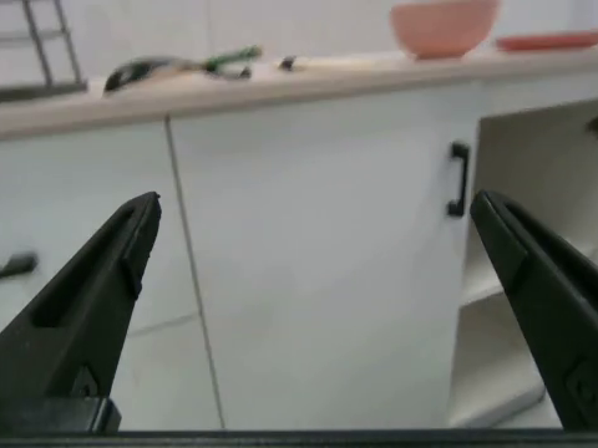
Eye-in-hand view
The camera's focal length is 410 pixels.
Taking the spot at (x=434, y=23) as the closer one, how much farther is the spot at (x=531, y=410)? 36.6 centimeters
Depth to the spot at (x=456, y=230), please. 58.8 centimeters
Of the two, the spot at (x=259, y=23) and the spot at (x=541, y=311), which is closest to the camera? the spot at (x=541, y=311)
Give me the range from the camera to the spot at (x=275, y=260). 47.1 centimeters
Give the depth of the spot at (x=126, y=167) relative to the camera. 37.1 centimeters
